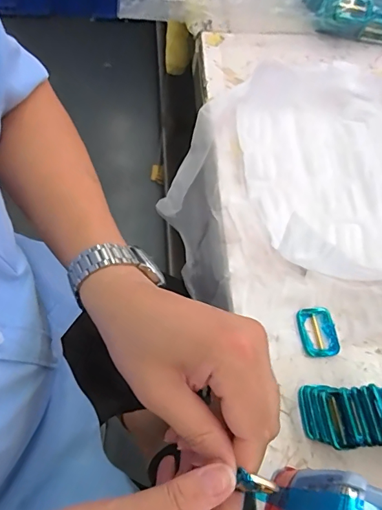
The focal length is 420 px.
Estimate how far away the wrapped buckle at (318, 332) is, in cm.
37.1
